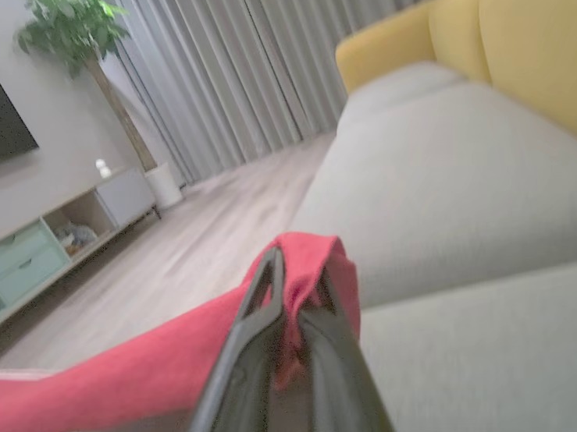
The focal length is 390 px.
The distance between the lens and pixel column 501, row 364 is 0.27 m.
From the lens, pixel column 90, row 305 is about 1.95 m away.
Pixel column 20, row 242 is at a depth of 2.03 m.
Of pixel column 240, row 111 and pixel column 9, row 23, the one in front from the camera's view is pixel column 9, row 23.
The real-world distance between pixel column 9, row 23 and pixel column 91, row 13 is approximately 0.58 m.
In this photo, of pixel column 556, row 297 and pixel column 91, row 13, the more distant one is pixel column 91, row 13.
Pixel column 20, row 242 and pixel column 556, row 297 are 2.38 m apart.
